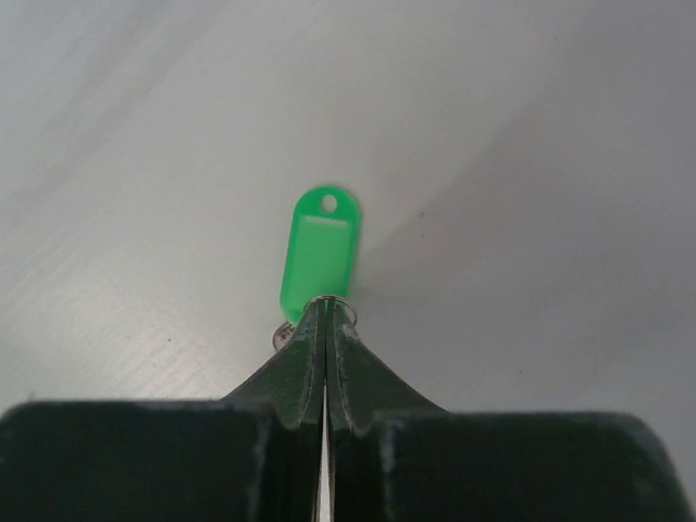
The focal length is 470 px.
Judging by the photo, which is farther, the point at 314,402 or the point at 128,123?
the point at 128,123

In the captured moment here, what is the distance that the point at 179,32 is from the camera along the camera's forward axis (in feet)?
0.535

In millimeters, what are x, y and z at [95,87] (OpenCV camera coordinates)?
(-91, -62, 164)

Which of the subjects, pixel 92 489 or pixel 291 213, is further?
pixel 291 213

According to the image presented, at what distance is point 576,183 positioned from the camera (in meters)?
0.159

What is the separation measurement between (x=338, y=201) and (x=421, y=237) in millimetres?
31

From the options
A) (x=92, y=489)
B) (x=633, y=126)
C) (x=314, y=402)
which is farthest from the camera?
(x=633, y=126)

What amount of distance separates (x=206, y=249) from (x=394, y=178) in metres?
0.070

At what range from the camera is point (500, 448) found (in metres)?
0.032

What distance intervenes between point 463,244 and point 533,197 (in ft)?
0.091

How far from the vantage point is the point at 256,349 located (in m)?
0.163

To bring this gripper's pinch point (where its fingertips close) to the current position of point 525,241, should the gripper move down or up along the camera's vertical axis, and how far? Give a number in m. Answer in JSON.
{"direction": "up", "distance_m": 0.023}

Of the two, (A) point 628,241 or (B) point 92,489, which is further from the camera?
(A) point 628,241

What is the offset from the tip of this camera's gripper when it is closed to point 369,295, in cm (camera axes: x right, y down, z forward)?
(1.4, -0.5, 1.2)

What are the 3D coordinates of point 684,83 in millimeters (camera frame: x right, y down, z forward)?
(111, -59, 157)

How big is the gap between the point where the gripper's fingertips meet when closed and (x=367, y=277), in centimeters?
2.1

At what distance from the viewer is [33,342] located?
0.165 metres

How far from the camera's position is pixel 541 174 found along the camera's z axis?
159mm

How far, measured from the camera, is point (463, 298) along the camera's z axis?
16.0cm

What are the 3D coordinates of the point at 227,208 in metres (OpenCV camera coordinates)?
(-0.042, -0.018, 0.163)

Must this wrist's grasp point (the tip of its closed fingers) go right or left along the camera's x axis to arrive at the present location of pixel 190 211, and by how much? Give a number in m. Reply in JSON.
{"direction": "left", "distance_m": 0.048}

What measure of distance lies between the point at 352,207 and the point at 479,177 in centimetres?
4.4

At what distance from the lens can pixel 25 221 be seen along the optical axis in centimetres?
16.5

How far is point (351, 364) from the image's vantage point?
0.094m

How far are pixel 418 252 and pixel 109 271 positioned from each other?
109 mm

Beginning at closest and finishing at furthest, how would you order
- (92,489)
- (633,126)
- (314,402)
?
1. (92,489)
2. (314,402)
3. (633,126)

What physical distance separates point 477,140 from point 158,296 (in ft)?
0.404
